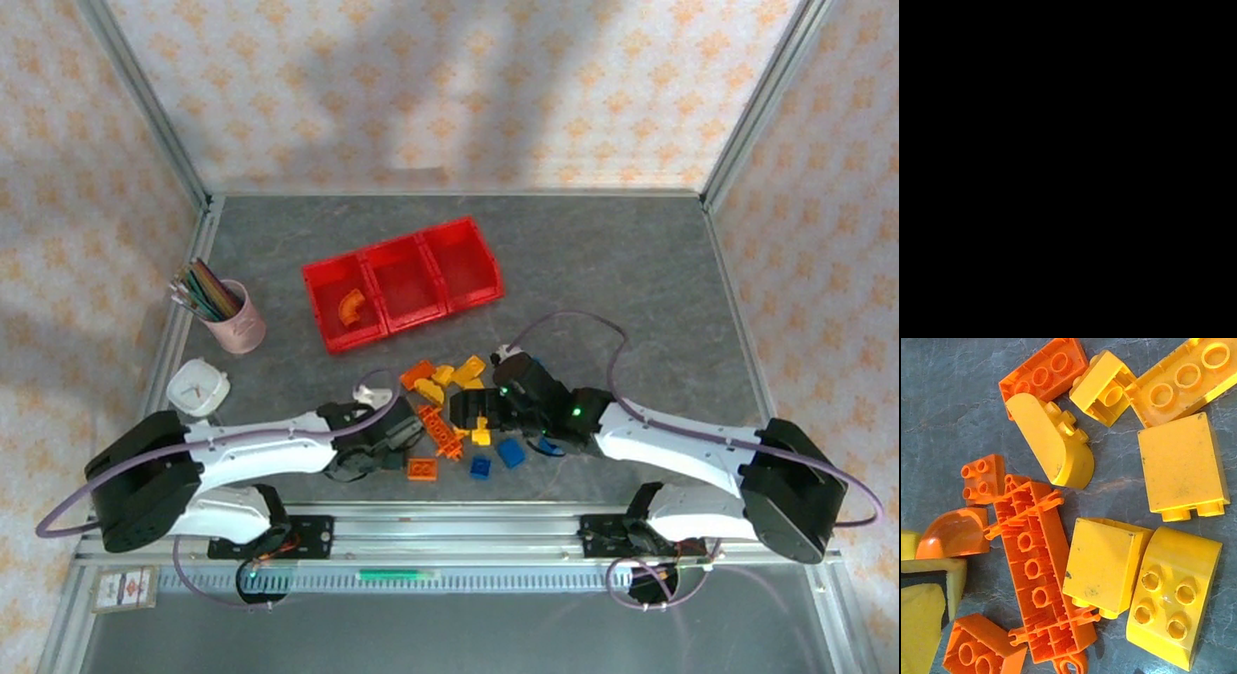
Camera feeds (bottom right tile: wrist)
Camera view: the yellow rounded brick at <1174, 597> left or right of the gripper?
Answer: right
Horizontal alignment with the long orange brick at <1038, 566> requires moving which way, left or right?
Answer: left
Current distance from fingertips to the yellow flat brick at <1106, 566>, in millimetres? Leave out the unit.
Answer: 53
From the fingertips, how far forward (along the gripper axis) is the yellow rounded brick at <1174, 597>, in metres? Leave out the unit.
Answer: 0.035
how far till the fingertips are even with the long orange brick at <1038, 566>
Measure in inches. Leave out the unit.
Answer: 2.7
